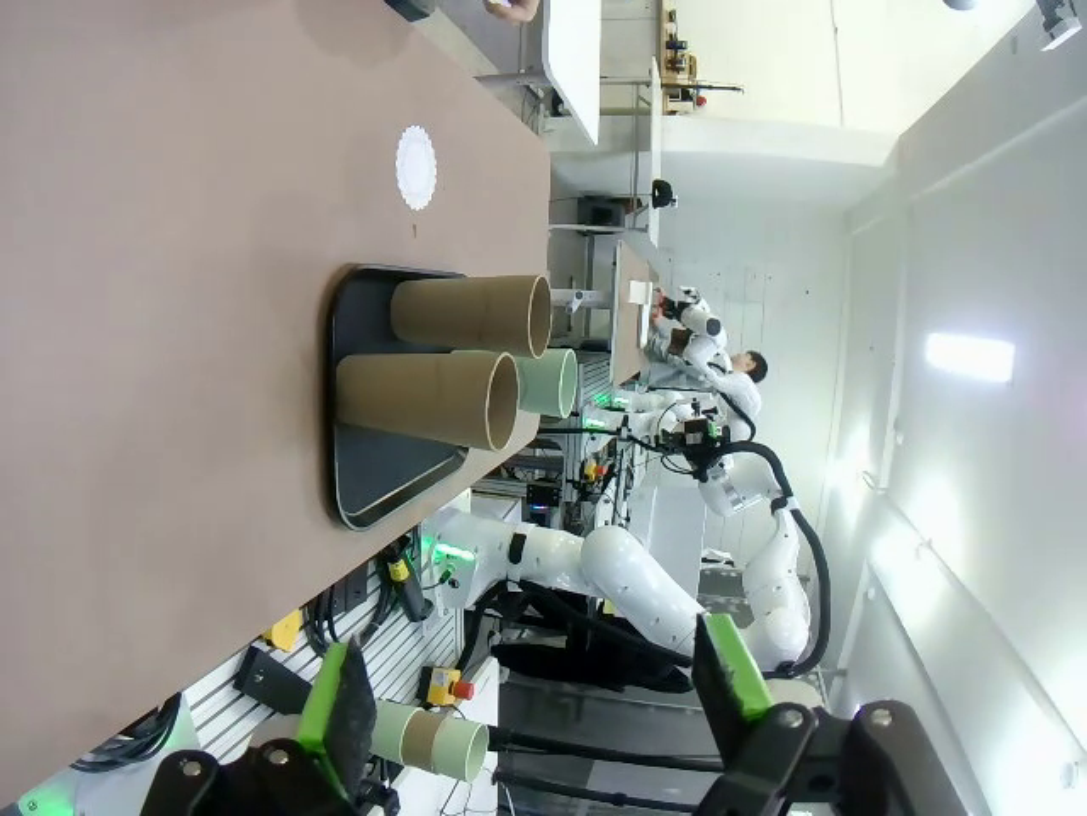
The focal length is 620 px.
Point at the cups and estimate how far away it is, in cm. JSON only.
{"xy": [471, 315], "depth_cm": 59.7}
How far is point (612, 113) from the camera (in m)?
3.937
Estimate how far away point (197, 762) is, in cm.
8.2
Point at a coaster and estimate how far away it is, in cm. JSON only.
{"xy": [418, 167], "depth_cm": 65.5}
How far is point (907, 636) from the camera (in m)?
3.175
